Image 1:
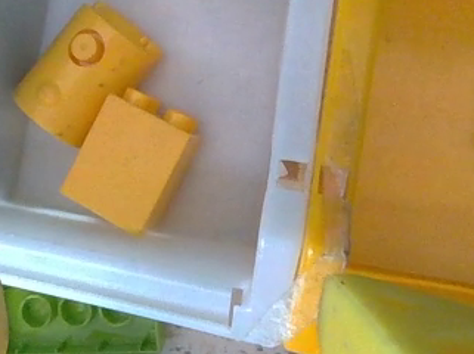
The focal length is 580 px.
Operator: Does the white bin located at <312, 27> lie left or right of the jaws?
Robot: right
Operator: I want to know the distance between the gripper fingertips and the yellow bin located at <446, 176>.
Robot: 147 mm
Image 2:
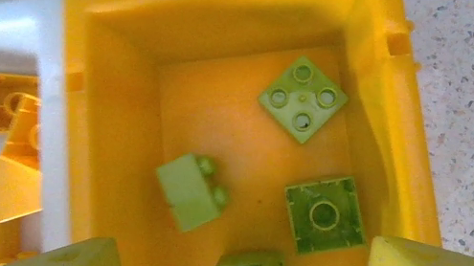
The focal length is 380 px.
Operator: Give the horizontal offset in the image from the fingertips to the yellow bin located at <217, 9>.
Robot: 10 mm to the left
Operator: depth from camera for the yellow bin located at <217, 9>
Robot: 140 mm
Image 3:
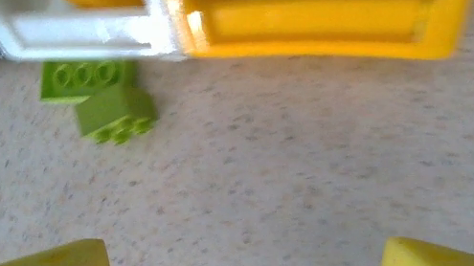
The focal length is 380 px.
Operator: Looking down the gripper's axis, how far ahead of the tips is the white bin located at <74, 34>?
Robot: 132 mm
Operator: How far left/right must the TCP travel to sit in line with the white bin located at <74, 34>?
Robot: 90 mm to the left
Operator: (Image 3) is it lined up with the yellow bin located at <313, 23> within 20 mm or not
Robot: no
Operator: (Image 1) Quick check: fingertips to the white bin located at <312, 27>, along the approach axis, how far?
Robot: 66 mm
